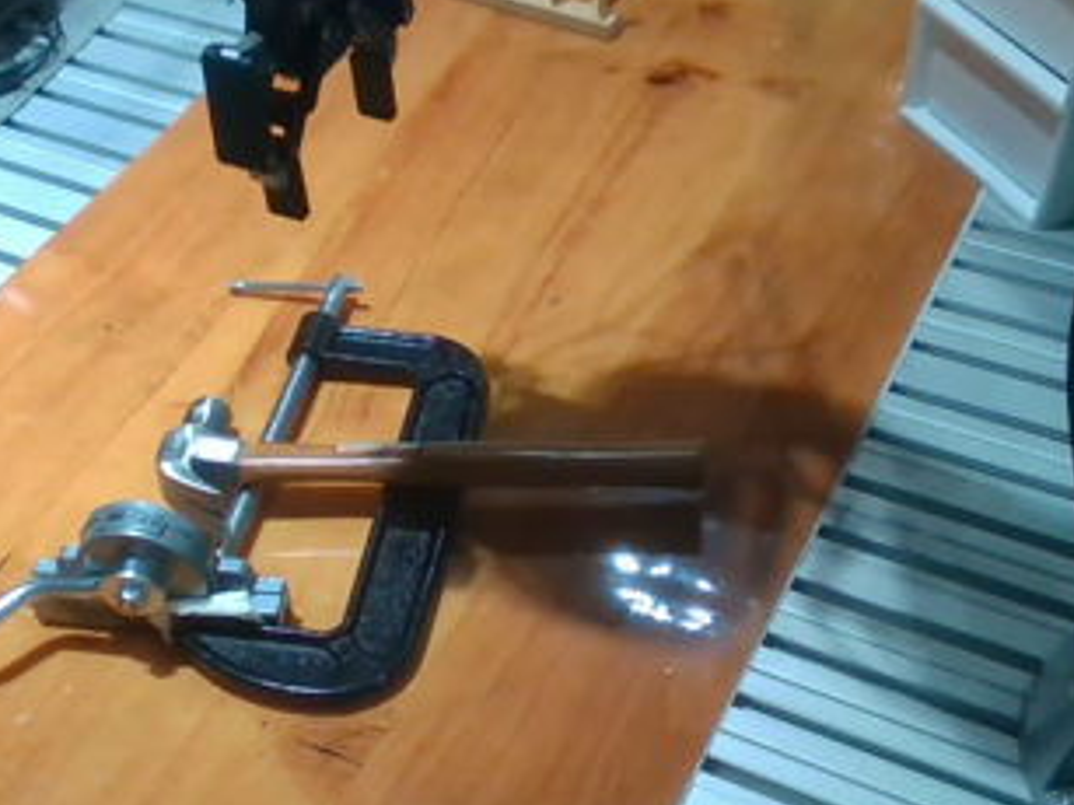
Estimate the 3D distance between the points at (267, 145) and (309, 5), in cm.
6.8
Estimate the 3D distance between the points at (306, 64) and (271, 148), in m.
0.043
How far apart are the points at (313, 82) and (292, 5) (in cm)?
3.9
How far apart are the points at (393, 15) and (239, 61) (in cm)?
13.5
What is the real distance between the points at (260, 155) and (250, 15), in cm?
6.3
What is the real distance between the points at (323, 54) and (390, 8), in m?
0.089
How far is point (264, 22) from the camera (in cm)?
74.1
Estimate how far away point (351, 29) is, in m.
0.795
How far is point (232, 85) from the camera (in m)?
0.733
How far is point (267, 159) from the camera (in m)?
0.759
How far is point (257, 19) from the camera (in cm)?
74.2
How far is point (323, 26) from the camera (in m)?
0.757
